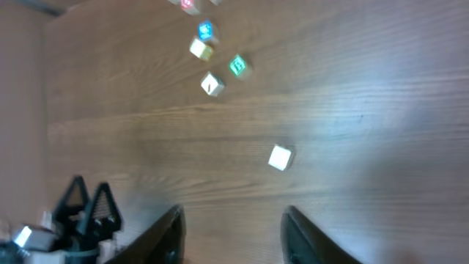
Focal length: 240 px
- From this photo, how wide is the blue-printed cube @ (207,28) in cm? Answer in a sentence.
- I'd estimate 3.8 centimetres.
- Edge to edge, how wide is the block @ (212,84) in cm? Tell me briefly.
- About 4.3 centimetres, judging by the image.
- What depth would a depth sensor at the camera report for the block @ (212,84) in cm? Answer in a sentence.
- The depth is 46.9 centimetres.
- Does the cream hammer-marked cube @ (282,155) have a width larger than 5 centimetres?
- No.
